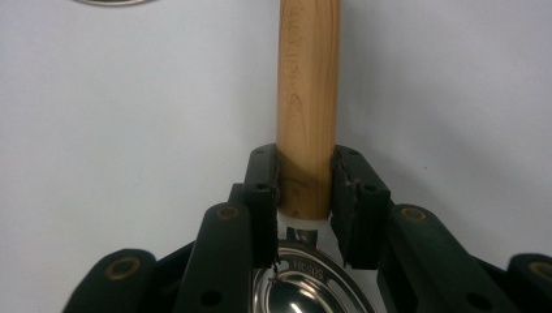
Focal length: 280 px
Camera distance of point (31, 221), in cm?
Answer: 14.9 cm
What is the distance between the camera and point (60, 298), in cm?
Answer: 14.7 cm
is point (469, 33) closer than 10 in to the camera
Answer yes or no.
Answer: yes
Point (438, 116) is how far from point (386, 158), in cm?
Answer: 3.0 cm
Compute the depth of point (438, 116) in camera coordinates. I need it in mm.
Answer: 128 mm
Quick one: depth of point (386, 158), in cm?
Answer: 13.0 cm
